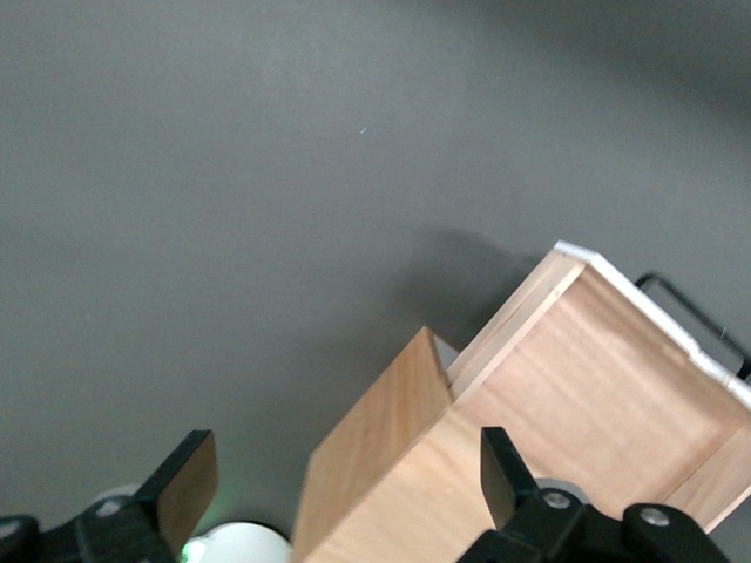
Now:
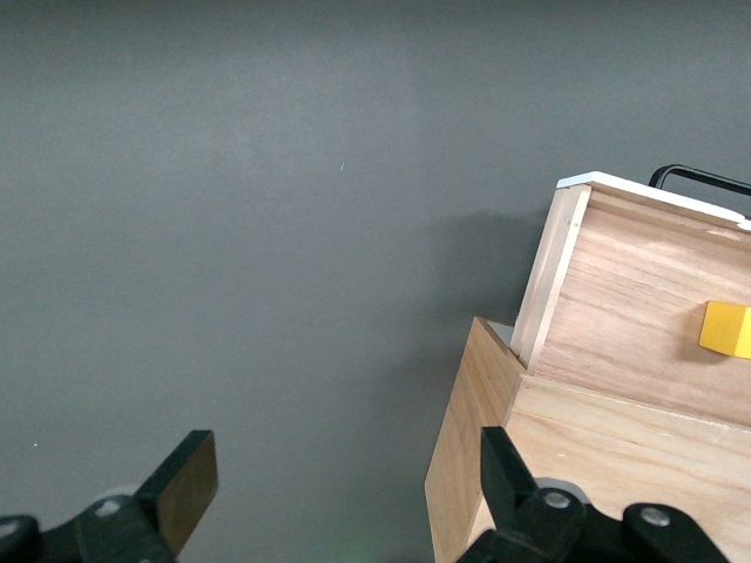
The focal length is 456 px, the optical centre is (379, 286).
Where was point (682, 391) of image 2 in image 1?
[573, 468]
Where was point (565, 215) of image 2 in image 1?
[550, 278]
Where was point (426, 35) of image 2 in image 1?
[501, 40]
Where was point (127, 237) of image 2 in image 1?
[113, 100]
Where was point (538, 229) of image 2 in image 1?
[518, 273]
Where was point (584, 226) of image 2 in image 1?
[562, 296]
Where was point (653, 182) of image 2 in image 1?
[639, 282]
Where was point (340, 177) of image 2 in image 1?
[357, 140]
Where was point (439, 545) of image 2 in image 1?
[304, 519]
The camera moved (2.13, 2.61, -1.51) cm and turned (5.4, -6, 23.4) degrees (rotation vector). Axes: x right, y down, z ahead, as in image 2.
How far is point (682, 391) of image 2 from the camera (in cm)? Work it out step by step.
In image 1: (573, 468)
Lens distortion: small
Corrected for the turn = (573, 468) rotated by (-5.4, 6, -23.4) degrees = (712, 418)
Disparity in x = 712 − 682 = 30 px
Pixels from centre = 712 − 379 = 333 px
Depth = (focal length × move right − pixels from centre × move ahead) / disparity = (456 × 2.13 − 333 × (-1.51)) / 30 = (971.28 − (-502.83)) / 30 = 1474.11 / 30 = 49.1 cm
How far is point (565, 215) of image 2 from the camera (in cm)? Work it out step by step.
In image 1: (550, 278)
Lens distortion: small
Corrected for the turn = (550, 278) rotated by (-5.4, 6, -23.4) degrees = (595, 240)
Disparity in x = 595 − 565 = 30 px
Pixels from centre = 595 − 379 = 216 px
Depth = (focal length × move right − pixels from centre × move ahead) / disparity = (456 × 2.13 − 216 × (-1.51)) / 30 = (971.28 − (-326.16)) / 30 = 1297.44 / 30 = 43.2 cm
